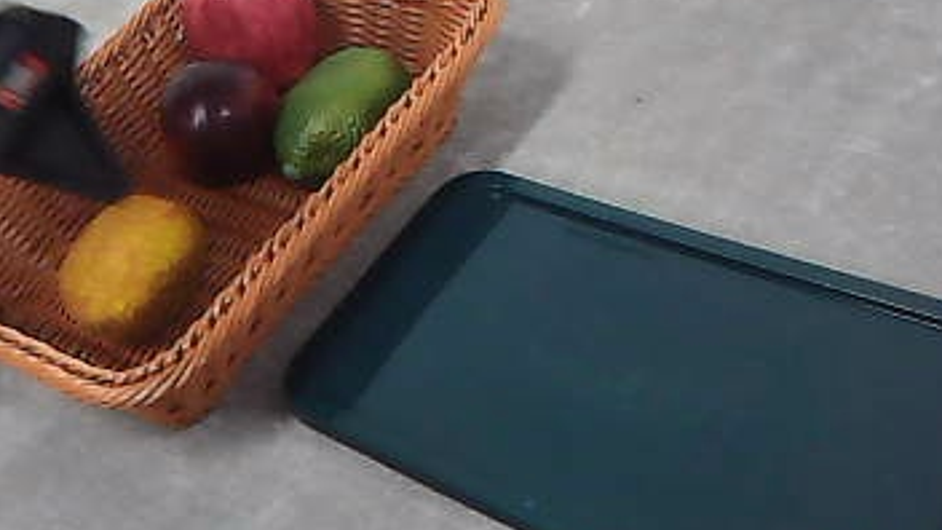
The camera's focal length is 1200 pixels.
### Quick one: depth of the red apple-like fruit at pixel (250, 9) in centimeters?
~60.9 centimetres.

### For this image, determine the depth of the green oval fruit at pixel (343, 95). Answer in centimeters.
~56.7 centimetres.

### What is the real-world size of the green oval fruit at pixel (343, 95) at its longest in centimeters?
~7.4 centimetres.

